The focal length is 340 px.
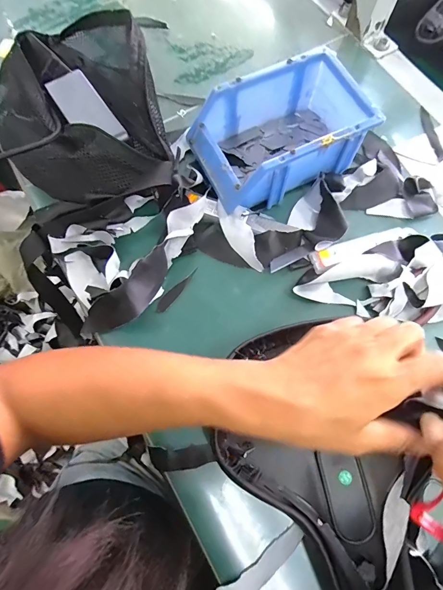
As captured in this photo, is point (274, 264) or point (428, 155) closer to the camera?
point (274, 264)

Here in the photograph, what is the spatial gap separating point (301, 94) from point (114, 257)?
301mm

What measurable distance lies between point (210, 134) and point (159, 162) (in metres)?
0.072

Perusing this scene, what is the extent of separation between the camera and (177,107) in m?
0.451

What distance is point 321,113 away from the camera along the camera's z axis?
0.435m

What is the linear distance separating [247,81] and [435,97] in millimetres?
291

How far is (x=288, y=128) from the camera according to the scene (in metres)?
0.428

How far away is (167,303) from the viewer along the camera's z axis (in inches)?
14.32

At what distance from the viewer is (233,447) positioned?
10.60 inches

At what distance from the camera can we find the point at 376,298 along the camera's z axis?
0.348 meters

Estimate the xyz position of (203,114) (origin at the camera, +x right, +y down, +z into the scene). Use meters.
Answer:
(-0.020, -0.202, 0.377)

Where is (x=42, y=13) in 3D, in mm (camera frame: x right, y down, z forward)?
(-280, -441, 526)

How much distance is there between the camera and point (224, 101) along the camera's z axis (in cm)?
37.5

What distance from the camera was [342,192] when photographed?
1.258 ft

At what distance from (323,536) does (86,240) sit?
353 mm

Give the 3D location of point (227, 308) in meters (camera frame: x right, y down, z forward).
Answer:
(0.006, 0.015, 0.357)

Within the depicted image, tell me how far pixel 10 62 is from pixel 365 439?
542 mm

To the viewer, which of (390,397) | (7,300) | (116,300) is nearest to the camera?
(390,397)

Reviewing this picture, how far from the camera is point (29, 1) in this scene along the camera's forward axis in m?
0.544

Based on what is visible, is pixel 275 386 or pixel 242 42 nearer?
pixel 275 386

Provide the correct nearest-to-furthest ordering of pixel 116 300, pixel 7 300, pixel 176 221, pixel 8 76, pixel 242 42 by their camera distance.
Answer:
pixel 116 300 < pixel 176 221 < pixel 8 76 < pixel 242 42 < pixel 7 300

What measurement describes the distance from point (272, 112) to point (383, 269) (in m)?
0.237

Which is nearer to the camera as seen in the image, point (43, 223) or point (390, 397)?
point (390, 397)
